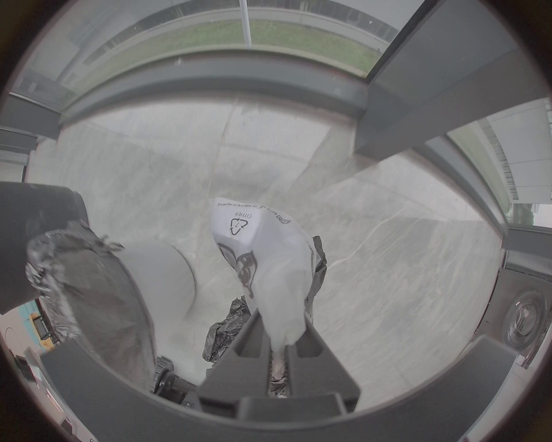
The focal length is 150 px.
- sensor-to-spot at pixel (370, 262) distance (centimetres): 29
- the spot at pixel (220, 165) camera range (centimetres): 27
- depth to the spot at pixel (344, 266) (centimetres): 29
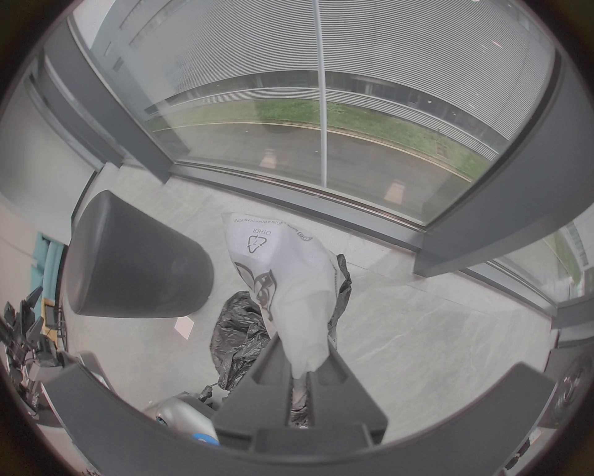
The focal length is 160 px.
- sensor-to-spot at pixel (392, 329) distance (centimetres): 45
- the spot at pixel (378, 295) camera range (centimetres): 50
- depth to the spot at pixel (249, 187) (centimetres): 67
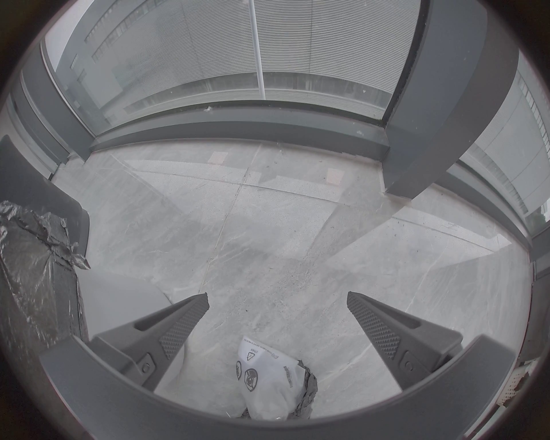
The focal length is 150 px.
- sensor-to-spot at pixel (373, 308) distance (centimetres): 6
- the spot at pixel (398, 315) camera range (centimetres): 5
